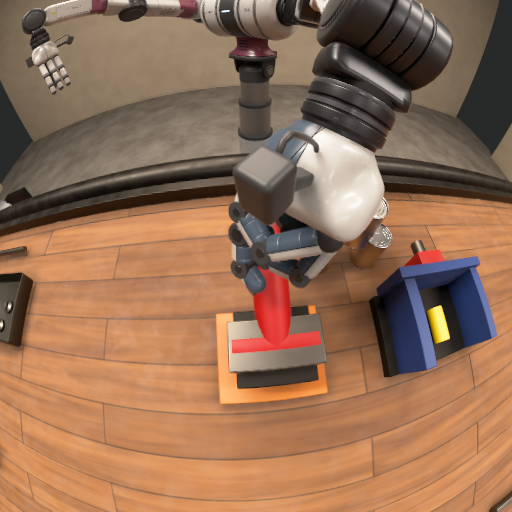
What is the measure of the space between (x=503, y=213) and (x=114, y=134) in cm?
381.5

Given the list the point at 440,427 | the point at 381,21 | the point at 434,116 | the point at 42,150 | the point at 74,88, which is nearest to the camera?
the point at 381,21

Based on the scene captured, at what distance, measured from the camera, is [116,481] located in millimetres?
244

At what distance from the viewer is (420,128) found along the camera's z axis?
2624mm

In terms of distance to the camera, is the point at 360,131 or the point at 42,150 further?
the point at 42,150

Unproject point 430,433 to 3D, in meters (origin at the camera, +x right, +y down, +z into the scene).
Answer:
(0.352, 0.358, 0.282)

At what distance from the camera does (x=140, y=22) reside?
72.76 inches

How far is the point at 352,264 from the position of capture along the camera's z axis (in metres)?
0.475

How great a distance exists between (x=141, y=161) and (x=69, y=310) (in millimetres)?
2156

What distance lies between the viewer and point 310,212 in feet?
0.422

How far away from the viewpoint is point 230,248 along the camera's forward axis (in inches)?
19.58

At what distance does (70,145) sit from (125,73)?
1.428m

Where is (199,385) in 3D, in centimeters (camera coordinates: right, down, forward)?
(-9.9, 22.7, 36.1)

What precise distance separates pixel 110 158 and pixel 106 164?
10.9 cm

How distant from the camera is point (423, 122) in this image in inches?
108.91

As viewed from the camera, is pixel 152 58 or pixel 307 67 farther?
pixel 307 67

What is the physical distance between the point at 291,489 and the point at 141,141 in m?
3.048

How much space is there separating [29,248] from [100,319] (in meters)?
0.440

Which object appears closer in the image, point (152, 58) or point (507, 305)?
point (507, 305)

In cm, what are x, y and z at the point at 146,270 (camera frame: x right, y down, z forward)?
(-23.8, 3.1, 47.2)

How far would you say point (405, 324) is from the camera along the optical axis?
13.01 inches

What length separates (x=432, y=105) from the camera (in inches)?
123.58

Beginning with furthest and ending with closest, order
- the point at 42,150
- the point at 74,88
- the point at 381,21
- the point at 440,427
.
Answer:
the point at 42,150 → the point at 74,88 → the point at 440,427 → the point at 381,21
